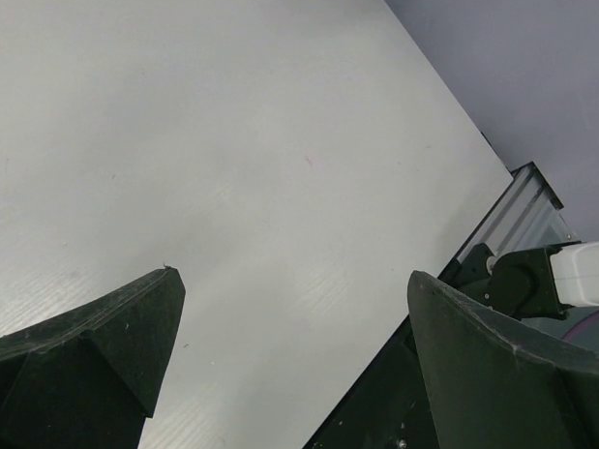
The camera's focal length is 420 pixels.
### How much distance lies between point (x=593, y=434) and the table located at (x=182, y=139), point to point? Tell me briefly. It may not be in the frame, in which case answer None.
Point (x=593, y=434) and the table located at (x=182, y=139) sit about 41.5 cm from each other.

